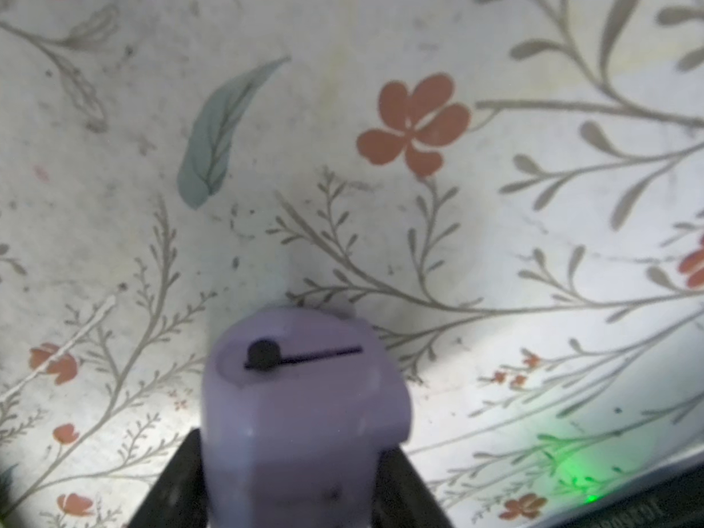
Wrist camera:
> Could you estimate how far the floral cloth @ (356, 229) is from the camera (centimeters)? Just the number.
8.3
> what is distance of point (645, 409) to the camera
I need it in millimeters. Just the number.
126
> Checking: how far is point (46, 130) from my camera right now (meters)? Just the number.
0.062
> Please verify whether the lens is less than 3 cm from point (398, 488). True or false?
false
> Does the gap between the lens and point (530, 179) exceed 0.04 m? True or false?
true
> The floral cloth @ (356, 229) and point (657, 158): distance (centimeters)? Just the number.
6.1
